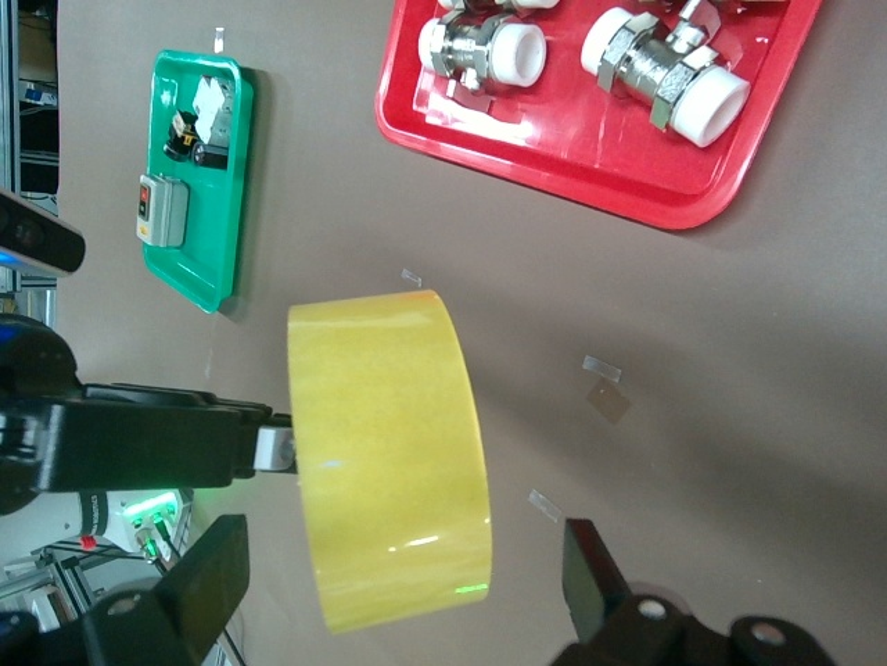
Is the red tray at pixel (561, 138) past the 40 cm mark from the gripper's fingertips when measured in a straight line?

no

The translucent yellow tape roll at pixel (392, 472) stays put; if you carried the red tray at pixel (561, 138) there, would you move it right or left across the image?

left

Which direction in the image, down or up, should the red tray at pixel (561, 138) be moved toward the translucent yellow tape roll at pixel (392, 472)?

down

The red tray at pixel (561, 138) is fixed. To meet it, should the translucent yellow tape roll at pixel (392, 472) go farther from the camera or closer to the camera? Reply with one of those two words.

farther

